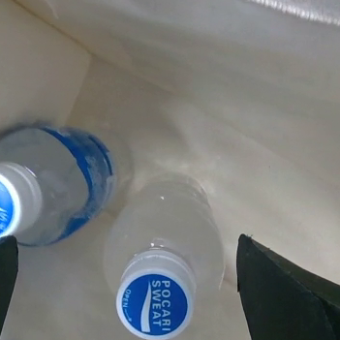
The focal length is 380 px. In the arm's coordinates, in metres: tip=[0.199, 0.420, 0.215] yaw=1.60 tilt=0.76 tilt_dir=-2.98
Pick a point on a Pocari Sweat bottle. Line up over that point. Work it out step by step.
Pocari Sweat bottle: at (164, 234)
Where the gripper would land: (137, 227)
Gap right in the image ≈ 0.013 m
Gap up in the image ≈ -0.002 m
Image right, in the arm's axes = (cos(yaw), sin(yaw)) = (cos(1.60), sin(1.60)) = (-0.029, 1.000)
Image up, in the arm's axes = (-sin(yaw), cos(yaw)) = (-1.000, -0.029)
Move = gap right * image right + gap up * image up = 0.013 * (-0.029, 1.000) + (-0.002) * (-1.000, -0.029) = (0.002, 0.013) m
Target = tip + move = (0.199, 0.420) + (0.002, 0.013) = (0.201, 0.433) m
Length of the move = sqrt(0.002^2 + 0.013^2) = 0.013 m
Lined up before moving (within 0.02 m)? 0.013 < 0.02, so yes
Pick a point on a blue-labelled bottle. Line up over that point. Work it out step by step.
Blue-labelled bottle: at (39, 195)
Where the gripper would land: (137, 227)
Gap right in the image ≈ -0.038 m
Gap up in the image ≈ 0.018 m
Image right, in the arm's axes = (cos(yaw), sin(yaw)) = (cos(1.60), sin(1.60)) = (-0.029, 1.000)
Image up, in the arm's axes = (-sin(yaw), cos(yaw)) = (-1.000, -0.029)
Move = gap right * image right + gap up * image up = -0.038 * (-0.029, 1.000) + 0.018 * (-1.000, -0.029) = (-0.017, -0.039) m
Target = tip + move = (0.199, 0.420) + (-0.017, -0.039) = (0.182, 0.381) m
Length of the move = sqrt((-0.017)^2 + (-0.039)^2) = 0.043 m
Lined up before moving (within 0.02 m)? 0.043 >= 0.02, so no
